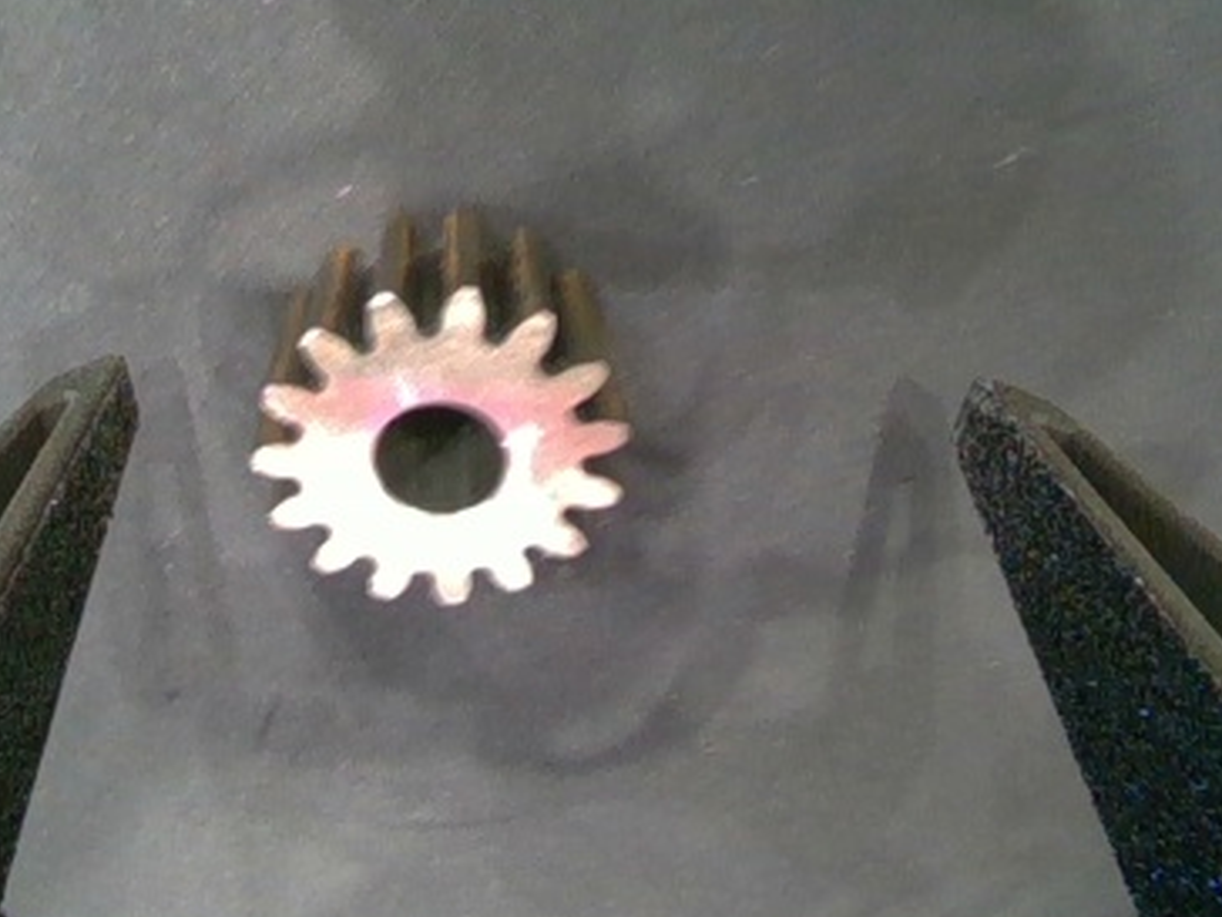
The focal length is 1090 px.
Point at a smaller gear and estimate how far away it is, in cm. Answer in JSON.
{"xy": [438, 438], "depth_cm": 13.1}
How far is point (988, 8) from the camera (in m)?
0.121
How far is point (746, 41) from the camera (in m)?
0.123
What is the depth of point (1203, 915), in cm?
8.4
